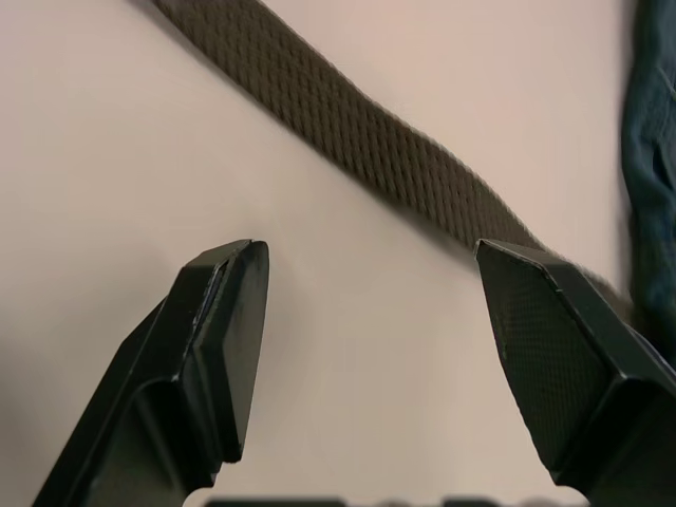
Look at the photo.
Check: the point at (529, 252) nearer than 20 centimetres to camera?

Yes

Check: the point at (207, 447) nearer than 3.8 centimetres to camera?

No

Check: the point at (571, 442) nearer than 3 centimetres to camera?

No

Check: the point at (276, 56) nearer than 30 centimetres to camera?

Yes

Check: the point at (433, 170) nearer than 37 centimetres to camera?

Yes

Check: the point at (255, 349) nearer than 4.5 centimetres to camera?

No

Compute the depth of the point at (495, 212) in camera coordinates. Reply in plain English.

Its depth is about 15.7 centimetres.

